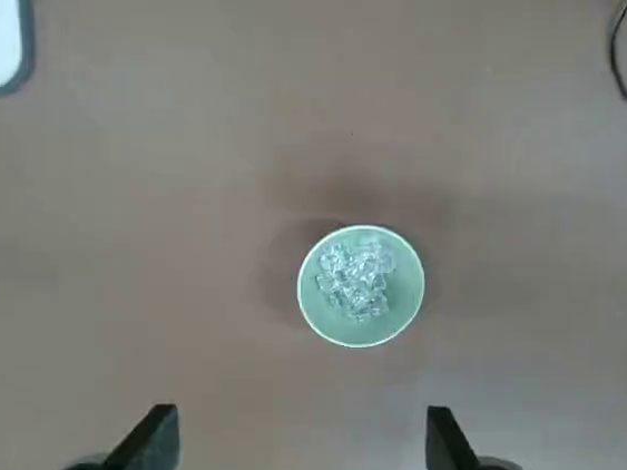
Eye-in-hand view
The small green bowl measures 12 centimetres across.
